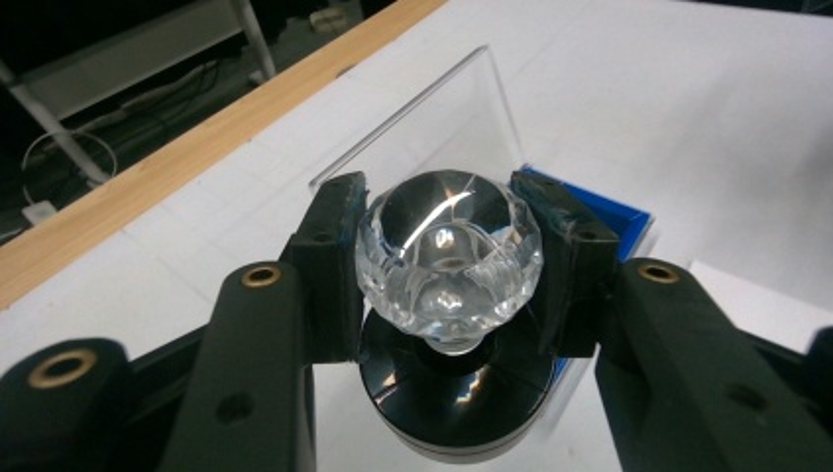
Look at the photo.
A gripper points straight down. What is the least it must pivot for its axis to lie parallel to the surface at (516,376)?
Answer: About 76°
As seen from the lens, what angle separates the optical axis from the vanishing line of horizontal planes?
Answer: About 50°
